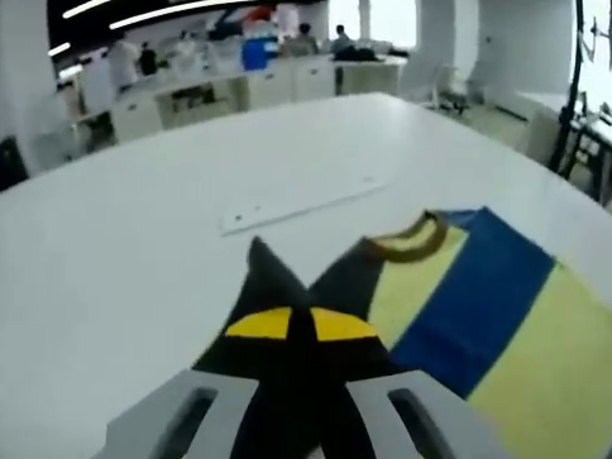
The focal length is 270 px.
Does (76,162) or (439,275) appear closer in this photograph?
(439,275)

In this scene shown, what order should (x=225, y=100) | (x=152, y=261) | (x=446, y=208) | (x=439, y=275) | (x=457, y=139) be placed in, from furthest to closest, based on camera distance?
(x=225, y=100) → (x=457, y=139) → (x=446, y=208) → (x=152, y=261) → (x=439, y=275)

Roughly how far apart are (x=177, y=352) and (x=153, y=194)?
343mm

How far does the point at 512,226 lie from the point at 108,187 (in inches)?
31.66

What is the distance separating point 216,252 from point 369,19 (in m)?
6.668

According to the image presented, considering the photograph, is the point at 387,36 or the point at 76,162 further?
the point at 387,36

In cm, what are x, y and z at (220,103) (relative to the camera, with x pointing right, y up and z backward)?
(-148.9, 216.7, -412.9)

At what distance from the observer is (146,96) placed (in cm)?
160.5

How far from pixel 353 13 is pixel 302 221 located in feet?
22.232

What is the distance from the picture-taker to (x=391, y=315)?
251 mm

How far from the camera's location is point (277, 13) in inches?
191.65

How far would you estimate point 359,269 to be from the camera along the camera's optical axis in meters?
0.300

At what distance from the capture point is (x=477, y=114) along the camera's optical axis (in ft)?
10.738

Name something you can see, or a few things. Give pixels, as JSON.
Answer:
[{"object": "garment", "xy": [515, 342]}]

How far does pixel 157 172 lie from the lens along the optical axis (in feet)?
1.737

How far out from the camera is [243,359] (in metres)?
0.074

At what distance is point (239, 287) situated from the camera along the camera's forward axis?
29.4 centimetres

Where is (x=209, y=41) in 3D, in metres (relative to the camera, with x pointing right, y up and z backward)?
(-2.345, 4.472, -4.998)
